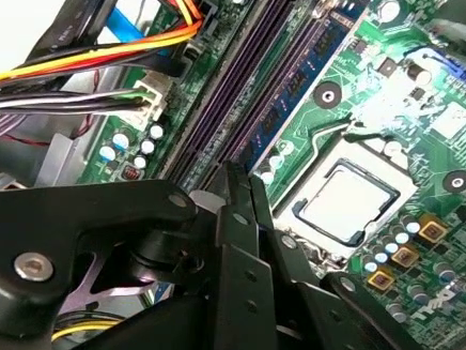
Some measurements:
How far into the scene is the square metal processor socket at (353, 189), counting from the camera in centimetres? No need to be exact. Format: JSON
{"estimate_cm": 20}

Edge to edge, how wide is the square metal processor socket at (353, 189) in centimetres? No need to be exact. Format: JSON
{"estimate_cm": 5}

